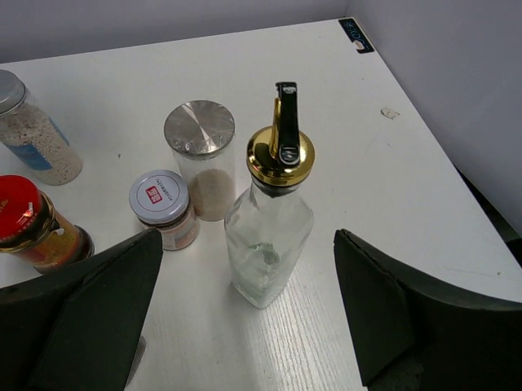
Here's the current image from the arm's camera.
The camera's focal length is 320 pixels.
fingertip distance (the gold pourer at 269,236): 7.1 cm
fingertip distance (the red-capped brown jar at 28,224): 23.6 cm
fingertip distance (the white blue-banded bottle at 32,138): 35.1 cm
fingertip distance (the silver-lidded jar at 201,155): 16.6 cm
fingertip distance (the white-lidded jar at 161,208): 20.3 cm
